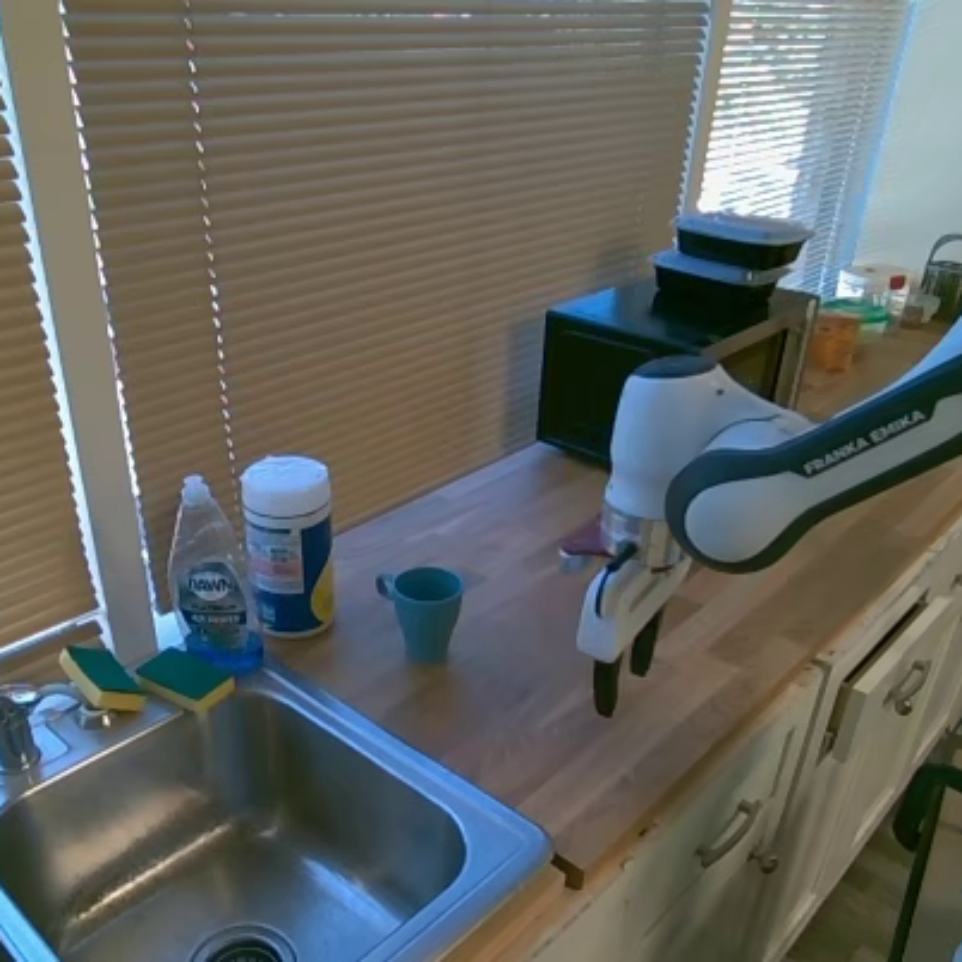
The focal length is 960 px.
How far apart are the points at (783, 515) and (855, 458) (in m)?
0.062
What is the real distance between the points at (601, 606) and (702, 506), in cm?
15.3
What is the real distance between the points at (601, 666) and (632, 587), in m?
0.103
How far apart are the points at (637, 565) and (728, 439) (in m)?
0.153
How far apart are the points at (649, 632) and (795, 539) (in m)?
0.292
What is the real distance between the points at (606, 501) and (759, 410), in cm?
15.3
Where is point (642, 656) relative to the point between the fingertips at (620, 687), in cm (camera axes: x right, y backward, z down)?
2.7, -1.7, -3.1
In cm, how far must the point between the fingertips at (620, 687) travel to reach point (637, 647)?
4.9
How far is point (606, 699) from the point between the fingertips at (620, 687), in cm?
5.3
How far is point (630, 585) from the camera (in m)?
0.853
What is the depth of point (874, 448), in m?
0.667
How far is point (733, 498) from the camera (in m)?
0.714
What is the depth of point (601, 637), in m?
0.860
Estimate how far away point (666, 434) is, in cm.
80.8
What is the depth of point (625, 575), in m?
0.858
